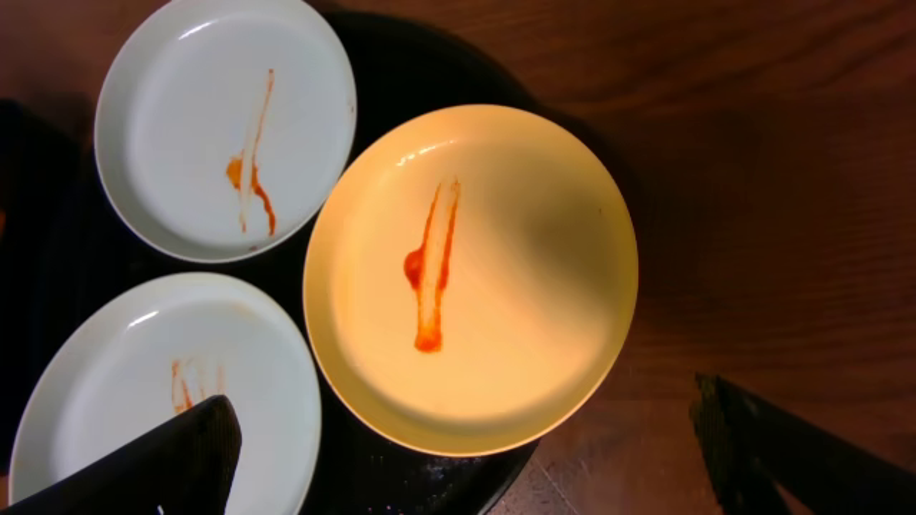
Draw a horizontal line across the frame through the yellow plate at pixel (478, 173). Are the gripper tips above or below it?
below
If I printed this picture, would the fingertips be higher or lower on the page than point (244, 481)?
higher
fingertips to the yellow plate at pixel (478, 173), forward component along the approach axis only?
around 19.1 centimeters
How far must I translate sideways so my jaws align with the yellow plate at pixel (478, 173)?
right by 1.3 centimeters
